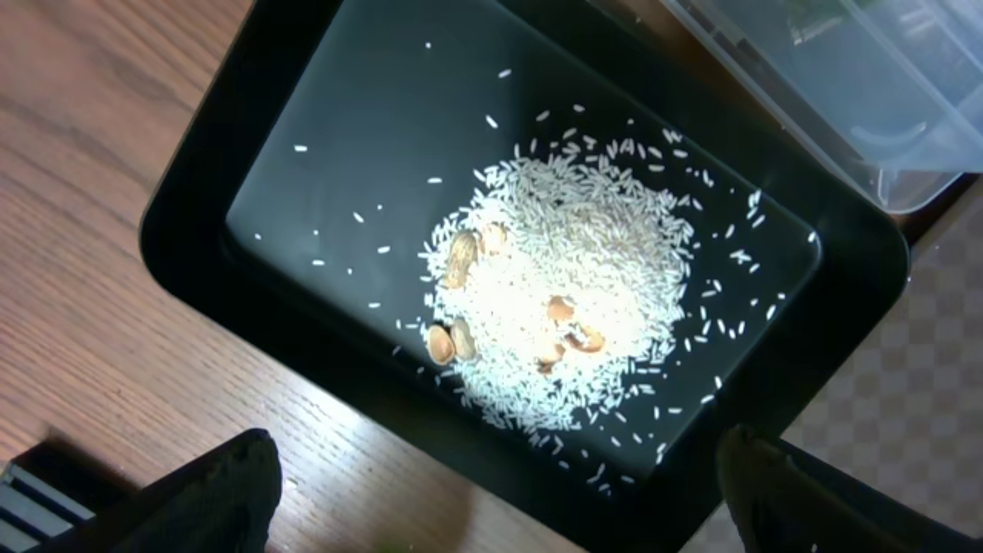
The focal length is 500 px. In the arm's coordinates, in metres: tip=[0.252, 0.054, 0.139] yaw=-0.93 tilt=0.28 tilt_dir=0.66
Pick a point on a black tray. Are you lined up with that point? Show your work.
Black tray: at (393, 99)
Where the gripper would land: (495, 296)
Offset right in the picture ≈ -0.047 m
Offset up in the picture ≈ 0.090 m
Picture right, in the arm's axes = (cos(yaw), sin(yaw)) = (cos(-0.93), sin(-0.93)) = (0.598, -0.802)
Picture up, in the arm's axes = (-sin(yaw), cos(yaw)) = (0.802, 0.598)
Move = offset right × picture right + offset up × picture up = -0.047 × (0.598, -0.802) + 0.090 × (0.802, 0.598) = (0.044, 0.092) m
New position = tip + move = (0.252, 0.054) + (0.044, 0.092) = (0.296, 0.146) m
Length of the move = √(0.044² + 0.092²) = 0.102 m
Lined up (within 0.02 m)? 0.102 ≥ 0.02, so no
